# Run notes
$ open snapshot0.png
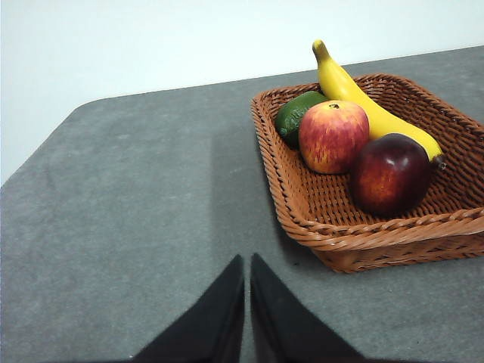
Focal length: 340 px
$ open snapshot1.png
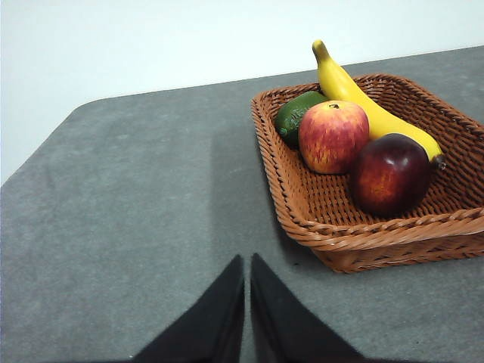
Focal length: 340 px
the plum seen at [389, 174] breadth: 5.9 cm.
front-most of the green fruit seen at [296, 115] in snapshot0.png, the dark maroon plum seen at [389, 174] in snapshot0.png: The dark maroon plum.
